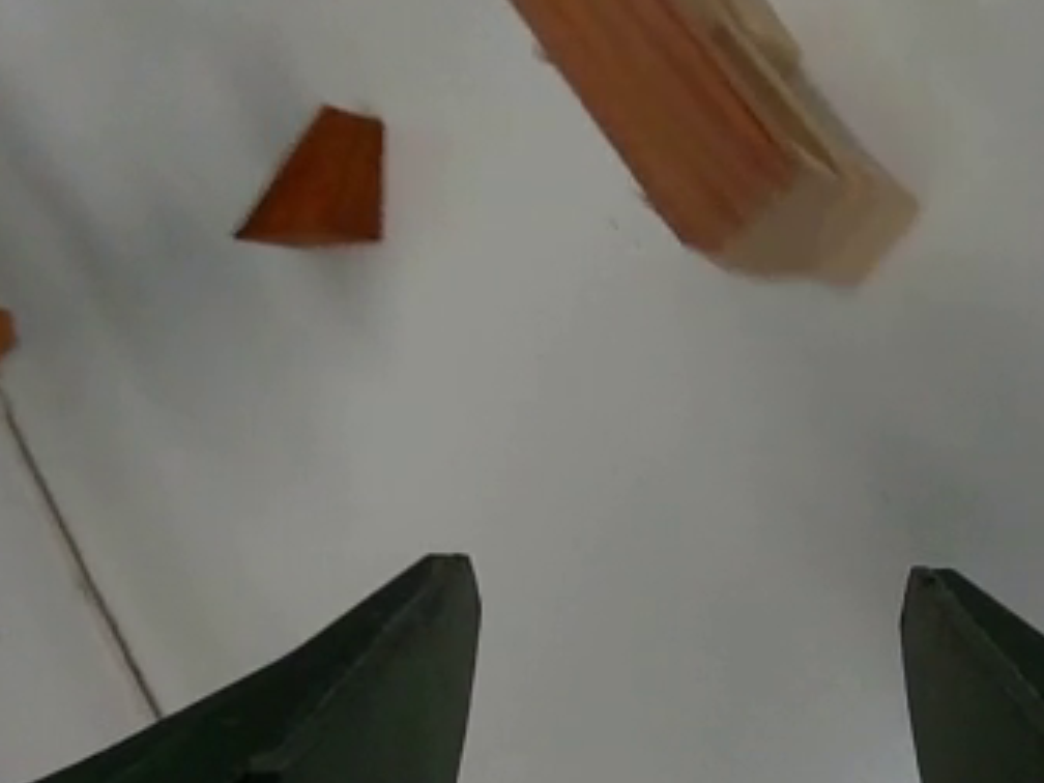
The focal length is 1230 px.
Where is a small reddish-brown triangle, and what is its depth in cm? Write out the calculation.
Location: (324, 194)
Edge pixels: (308, 245), (313, 124)
Size in the image = √((313 − 308)² + (245 − 124)²) = 121 px
True size ≈ 3.9 cm
Depth = focal length × true size ÷ size in the image = 1230 × 3.9 ÷ 121 = 39.6 cm
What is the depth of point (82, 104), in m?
0.491
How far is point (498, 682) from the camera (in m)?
0.394
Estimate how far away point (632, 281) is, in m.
0.371
